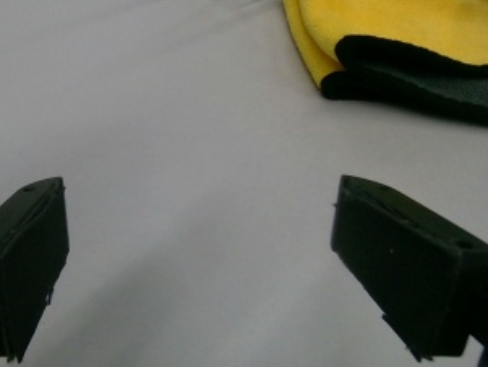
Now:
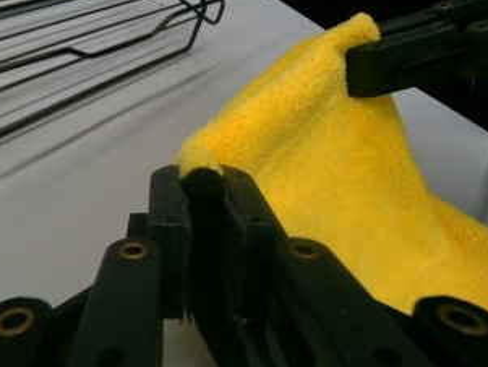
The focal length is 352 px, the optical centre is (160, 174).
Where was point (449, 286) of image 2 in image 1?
out of view
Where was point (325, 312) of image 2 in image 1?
on the gripper
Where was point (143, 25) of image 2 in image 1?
out of view
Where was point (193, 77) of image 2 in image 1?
out of view
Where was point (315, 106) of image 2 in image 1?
out of view
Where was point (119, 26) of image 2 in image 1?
out of view
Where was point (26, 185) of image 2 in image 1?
[274, 2]
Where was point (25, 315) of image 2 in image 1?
on the gripper
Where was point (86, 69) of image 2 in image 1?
out of view
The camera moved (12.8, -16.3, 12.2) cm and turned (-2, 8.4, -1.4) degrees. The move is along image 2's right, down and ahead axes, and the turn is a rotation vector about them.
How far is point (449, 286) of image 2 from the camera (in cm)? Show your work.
Match in image 1: out of view, so can't triangulate
Depth ≈ 18.8 cm
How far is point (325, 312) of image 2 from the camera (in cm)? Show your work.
Match in image 1: it moves with the camera, so can't triangulate
Depth ≈ 5.3 cm
